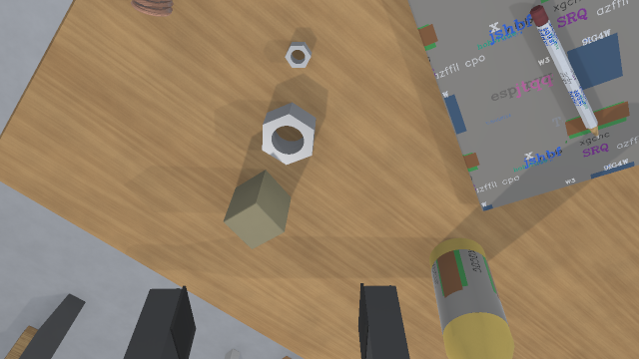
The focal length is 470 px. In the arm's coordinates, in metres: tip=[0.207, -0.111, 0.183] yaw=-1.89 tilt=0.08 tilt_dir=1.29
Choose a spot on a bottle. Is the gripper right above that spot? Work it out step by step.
Bottle: at (468, 302)
Spot straight below the gripper: (322, 47)
Offset right in the image: about 0.117 m
Offset up in the image: about -0.175 m
Image right, in the arm's axes = (cos(yaw), sin(yaw)) = (cos(-1.89), sin(-1.89)) = (-0.314, -0.949)
Image up, in the arm's axes = (-sin(yaw), cos(yaw)) = (0.949, -0.314)
Move = offset right * image right + offset up * image up = 0.117 * (-0.314, -0.949) + (-0.175) * (0.949, -0.314) = (-0.203, -0.056) m
Target = tip + move = (0.207, -0.111) + (-0.203, -0.056) = (0.004, -0.167) m
Distance to move = sqrt((-0.203)^2 + (-0.056)^2) = 0.211 m
Lined up (within 0.02 m)? 0.211 >= 0.02, so no
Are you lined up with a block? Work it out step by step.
Block: at (258, 209)
Spot straight below the gripper: (322, 47)
Offset right in the image: about -0.047 m
Offset up in the image: about -0.112 m
Image right, in the arm's axes = (cos(yaw), sin(yaw)) = (cos(-1.89), sin(-1.89)) = (-0.314, -0.949)
Image up, in the arm's axes = (-sin(yaw), cos(yaw)) = (0.949, -0.314)
Move = offset right * image right + offset up * image up = -0.047 * (-0.314, -0.949) + (-0.112) * (0.949, -0.314) = (-0.092, 0.080) m
Target = tip + move = (0.207, -0.111) + (-0.092, 0.080) = (0.115, -0.031) m
Distance to move = sqrt((-0.092)^2 + 0.080^2) = 0.122 m
Lined up (within 0.02 m)? 0.122 >= 0.02, so no
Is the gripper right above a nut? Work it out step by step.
Nut: at (299, 62)
Spot straight below the gripper: (322, 47)
Offset right in the image: about -0.017 m
Offset up in the image: about -0.010 m
Image right, in the arm's axes = (cos(yaw), sin(yaw)) = (cos(-1.89), sin(-1.89)) = (-0.314, -0.949)
Image up, in the arm's axes = (-sin(yaw), cos(yaw)) = (0.949, -0.314)
Move = offset right * image right + offset up * image up = -0.017 * (-0.314, -0.949) + (-0.010) * (0.949, -0.314) = (-0.004, 0.019) m
Target = tip + move = (0.207, -0.111) + (-0.004, 0.019) = (0.203, -0.092) m
Distance to move = sqrt((-0.004)^2 + 0.019^2) = 0.019 m
Lined up (within 0.02 m)? 0.019 < 0.02, so yes
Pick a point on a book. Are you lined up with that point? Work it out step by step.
Book: at (528, 94)
Spot straight below the gripper: (322, 47)
Offset right in the image: about 0.146 m
Offset up in the image: about -0.029 m
Image right, in the arm's axes = (cos(yaw), sin(yaw)) = (cos(-1.89), sin(-1.89)) = (-0.314, -0.949)
Image up, in the arm's axes = (-sin(yaw), cos(yaw)) = (0.949, -0.314)
Move = offset right * image right + offset up * image up = 0.146 * (-0.314, -0.949) + (-0.029) * (0.949, -0.314) = (-0.073, -0.129) m
Target = tip + move = (0.207, -0.111) + (-0.073, -0.129) = (0.134, -0.240) m
Distance to move = sqrt((-0.073)^2 + (-0.129)^2) = 0.148 m
Lined up (within 0.02 m)? 0.148 >= 0.02, so no
